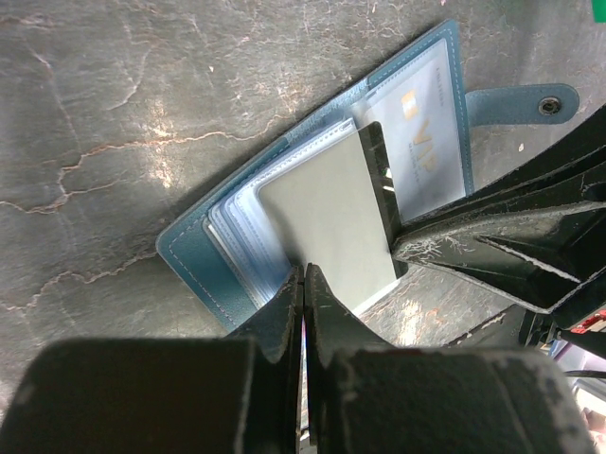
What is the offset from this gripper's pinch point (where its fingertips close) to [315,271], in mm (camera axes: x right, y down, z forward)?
(5, -4, -13)

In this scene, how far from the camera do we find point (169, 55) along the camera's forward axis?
105 mm

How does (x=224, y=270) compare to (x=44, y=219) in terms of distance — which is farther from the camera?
(x=224, y=270)

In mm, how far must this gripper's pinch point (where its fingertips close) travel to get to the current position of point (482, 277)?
87

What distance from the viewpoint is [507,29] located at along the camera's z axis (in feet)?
0.667

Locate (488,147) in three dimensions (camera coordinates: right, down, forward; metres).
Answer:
(0.112, -0.050, 0.230)

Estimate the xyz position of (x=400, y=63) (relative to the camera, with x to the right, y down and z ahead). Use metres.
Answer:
(0.038, -0.069, 0.155)

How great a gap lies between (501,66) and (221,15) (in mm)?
172

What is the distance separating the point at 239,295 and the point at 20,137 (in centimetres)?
8.1

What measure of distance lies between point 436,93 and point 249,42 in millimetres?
94

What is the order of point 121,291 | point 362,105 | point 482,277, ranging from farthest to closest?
point 482,277 → point 362,105 → point 121,291

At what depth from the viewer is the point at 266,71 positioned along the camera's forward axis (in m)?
0.124

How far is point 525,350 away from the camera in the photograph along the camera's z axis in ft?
0.108

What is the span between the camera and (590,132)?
15.0 centimetres

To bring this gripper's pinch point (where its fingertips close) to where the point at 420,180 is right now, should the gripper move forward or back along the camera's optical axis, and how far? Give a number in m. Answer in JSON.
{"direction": "forward", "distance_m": 0.032}

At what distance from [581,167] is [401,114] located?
0.075m

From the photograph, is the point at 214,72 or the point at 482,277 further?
the point at 482,277

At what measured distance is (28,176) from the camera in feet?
0.307

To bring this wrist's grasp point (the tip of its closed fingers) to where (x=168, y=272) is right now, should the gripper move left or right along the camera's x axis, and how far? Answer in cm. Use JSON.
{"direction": "left", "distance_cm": 4.6}

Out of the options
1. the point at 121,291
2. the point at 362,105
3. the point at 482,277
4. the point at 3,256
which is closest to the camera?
the point at 3,256

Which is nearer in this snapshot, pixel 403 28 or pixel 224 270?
pixel 224 270

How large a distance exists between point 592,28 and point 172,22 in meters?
0.307

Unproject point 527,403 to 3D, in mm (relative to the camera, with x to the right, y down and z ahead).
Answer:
(18, 14, 30)

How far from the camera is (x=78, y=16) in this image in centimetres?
9.0

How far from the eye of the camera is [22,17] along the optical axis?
8.4 cm

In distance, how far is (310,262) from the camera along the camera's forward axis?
151mm

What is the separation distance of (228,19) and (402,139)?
88mm
